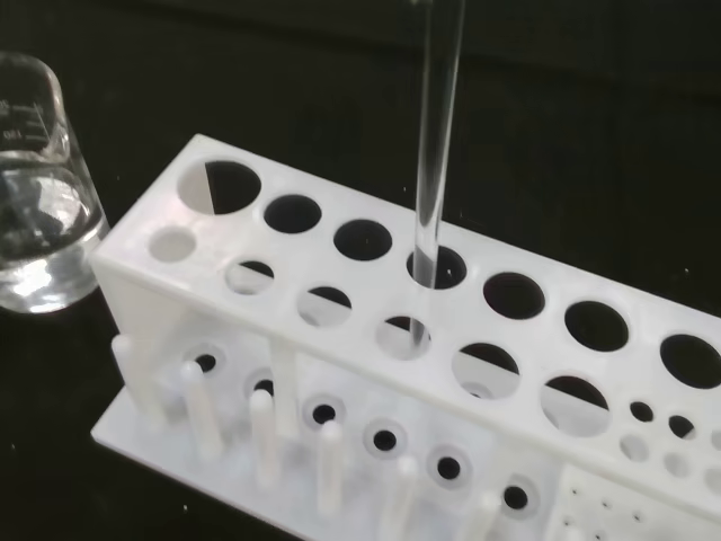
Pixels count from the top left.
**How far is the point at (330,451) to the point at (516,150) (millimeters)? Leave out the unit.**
244

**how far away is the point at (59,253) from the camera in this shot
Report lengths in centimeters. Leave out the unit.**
30.7

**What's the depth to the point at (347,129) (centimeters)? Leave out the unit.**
41.2

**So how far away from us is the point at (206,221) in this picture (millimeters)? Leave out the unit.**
248

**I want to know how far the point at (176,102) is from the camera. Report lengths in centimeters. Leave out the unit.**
41.9

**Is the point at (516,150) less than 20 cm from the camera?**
No

